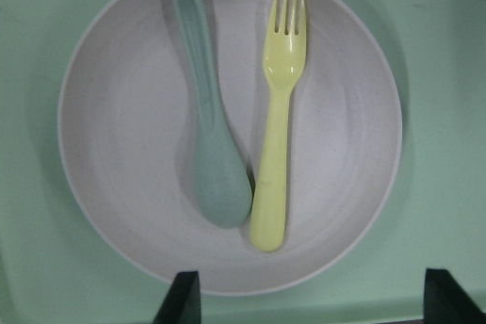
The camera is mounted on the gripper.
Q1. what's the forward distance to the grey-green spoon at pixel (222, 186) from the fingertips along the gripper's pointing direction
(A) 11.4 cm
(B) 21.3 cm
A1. A

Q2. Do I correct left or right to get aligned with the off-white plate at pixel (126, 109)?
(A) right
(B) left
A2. B

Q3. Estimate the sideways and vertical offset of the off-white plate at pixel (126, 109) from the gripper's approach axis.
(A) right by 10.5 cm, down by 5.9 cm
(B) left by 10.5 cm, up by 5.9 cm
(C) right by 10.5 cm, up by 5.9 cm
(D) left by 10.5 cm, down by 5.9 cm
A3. B

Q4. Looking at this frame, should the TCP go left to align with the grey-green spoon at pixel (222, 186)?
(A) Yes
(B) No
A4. A

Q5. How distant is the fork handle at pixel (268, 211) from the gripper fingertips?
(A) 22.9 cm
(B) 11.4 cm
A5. B

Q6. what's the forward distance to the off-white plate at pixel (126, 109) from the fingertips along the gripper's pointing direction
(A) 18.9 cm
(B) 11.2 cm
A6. B

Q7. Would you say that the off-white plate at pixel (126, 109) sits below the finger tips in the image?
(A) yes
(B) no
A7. B

